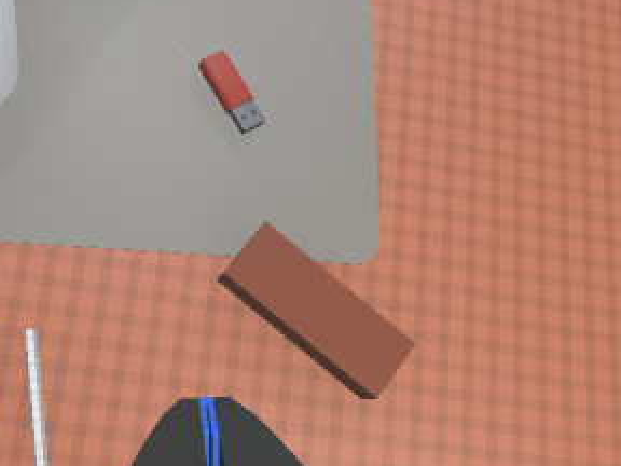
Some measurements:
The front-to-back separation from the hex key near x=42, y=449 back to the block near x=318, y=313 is 4.5 cm.
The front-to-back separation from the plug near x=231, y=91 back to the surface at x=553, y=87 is 7.3 cm.
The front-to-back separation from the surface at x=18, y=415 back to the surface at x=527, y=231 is 10.8 cm.
